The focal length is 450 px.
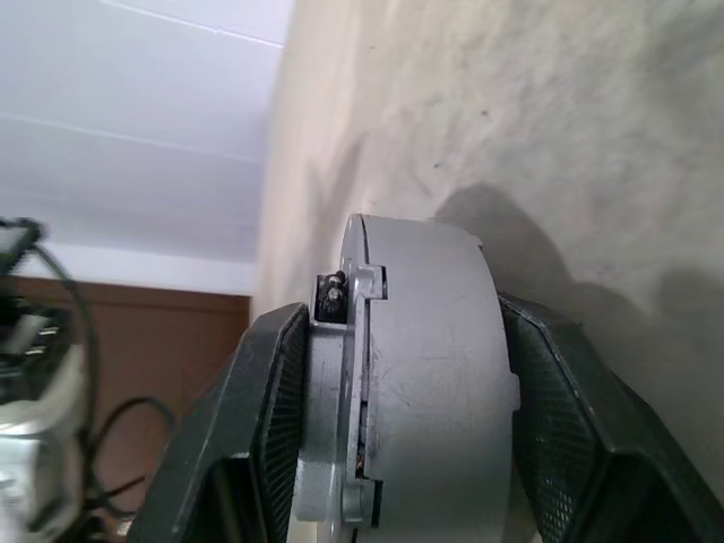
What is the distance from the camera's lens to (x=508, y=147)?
0.114 m

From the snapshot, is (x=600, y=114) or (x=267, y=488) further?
(x=600, y=114)

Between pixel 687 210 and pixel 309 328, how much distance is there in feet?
0.229

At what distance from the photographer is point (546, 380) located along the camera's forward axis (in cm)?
7.0

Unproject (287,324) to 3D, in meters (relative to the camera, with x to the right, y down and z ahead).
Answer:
(-0.013, 0.010, 0.083)

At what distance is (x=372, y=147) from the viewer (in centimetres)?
22.6

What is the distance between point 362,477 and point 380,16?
0.230 m

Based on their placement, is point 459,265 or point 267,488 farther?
point 459,265

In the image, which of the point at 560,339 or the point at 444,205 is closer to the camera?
the point at 560,339

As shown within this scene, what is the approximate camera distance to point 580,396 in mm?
63

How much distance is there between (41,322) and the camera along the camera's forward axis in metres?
0.179

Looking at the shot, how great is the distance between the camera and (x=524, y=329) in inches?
3.12

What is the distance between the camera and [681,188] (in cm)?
7.2

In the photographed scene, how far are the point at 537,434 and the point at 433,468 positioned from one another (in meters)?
0.018

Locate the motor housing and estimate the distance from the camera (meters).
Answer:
(424, 372), 0.075 meters

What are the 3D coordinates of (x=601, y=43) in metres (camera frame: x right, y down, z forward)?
(0.049, -0.046, 0.088)

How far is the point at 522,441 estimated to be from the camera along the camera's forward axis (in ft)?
0.256

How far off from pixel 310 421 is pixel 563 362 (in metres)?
0.045
